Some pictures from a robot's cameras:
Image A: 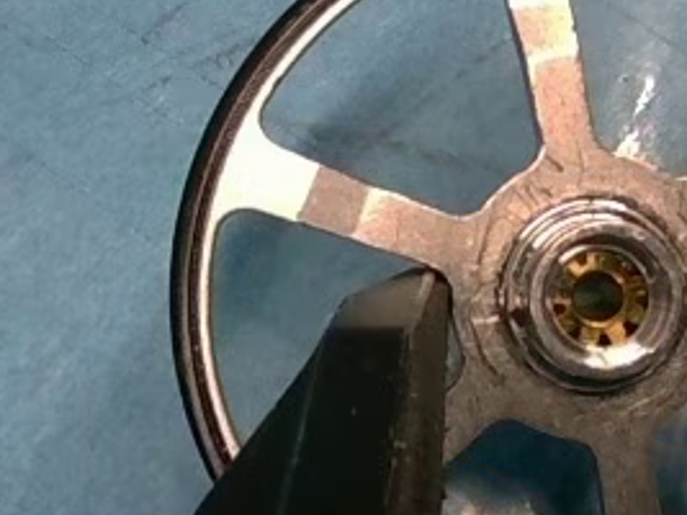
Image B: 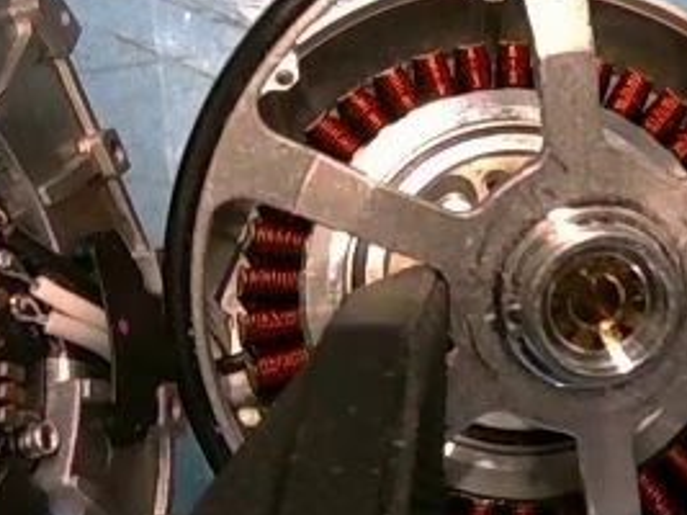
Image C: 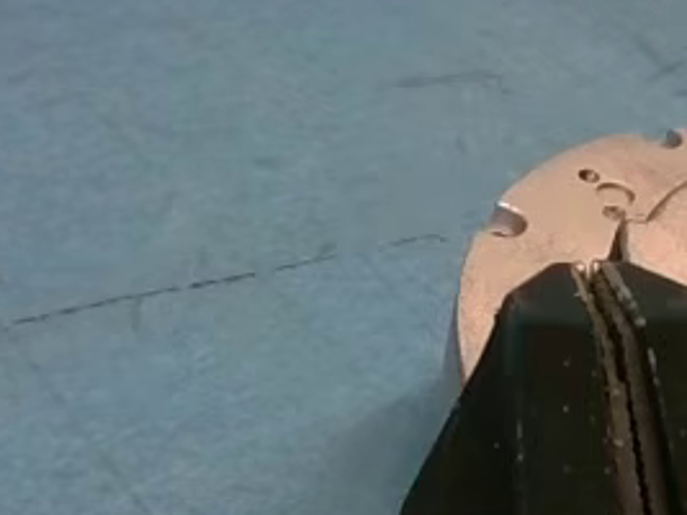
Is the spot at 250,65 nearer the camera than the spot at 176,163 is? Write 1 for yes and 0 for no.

0

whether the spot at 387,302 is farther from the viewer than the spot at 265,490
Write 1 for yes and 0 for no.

1

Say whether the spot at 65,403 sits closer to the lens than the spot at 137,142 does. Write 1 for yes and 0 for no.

1

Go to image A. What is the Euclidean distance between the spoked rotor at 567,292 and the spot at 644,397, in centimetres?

1.4 cm

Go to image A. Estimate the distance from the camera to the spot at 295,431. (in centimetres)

7.8 cm

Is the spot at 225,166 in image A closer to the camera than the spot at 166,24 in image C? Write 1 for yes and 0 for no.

1

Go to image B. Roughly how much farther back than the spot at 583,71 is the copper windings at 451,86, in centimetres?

2.3 cm

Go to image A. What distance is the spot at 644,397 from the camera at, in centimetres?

10.2 cm

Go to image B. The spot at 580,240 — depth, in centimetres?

10.4 cm

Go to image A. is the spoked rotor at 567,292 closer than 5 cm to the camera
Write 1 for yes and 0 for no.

0

